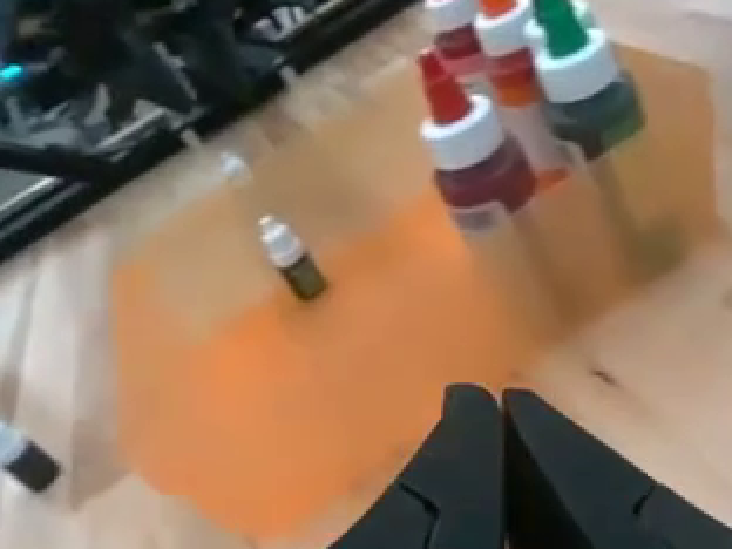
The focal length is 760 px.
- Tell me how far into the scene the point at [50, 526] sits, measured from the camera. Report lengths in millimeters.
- 376 mm.
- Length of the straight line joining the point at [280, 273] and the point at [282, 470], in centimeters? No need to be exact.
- 17 cm.
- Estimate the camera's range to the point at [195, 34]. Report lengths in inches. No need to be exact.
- 20 in.
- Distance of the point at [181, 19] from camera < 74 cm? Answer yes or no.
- Yes.
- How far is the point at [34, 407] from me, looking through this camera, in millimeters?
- 480 mm.
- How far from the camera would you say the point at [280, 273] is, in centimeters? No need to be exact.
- 44 cm.
